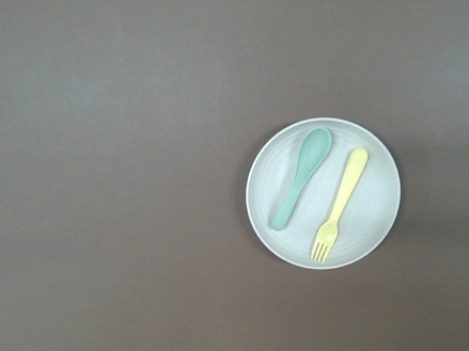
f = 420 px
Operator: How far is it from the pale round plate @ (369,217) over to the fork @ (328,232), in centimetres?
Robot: 5.8 cm
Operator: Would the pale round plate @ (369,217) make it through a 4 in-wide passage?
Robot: no
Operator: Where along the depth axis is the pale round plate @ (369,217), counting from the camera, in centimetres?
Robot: 55.9 cm
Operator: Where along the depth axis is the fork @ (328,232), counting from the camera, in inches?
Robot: 22.2 in
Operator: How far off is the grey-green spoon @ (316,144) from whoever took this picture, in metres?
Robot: 0.528 m
